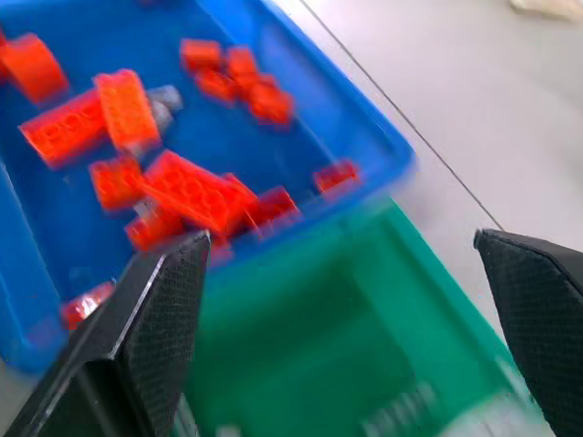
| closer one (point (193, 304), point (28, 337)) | point (193, 304) |
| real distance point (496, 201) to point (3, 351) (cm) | 31.2 |
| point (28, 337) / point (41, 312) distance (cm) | 2.4 |
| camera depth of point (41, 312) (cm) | 18.4 |
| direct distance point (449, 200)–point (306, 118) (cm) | 11.8 |
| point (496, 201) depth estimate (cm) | 29.1 |
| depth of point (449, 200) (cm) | 27.8 |
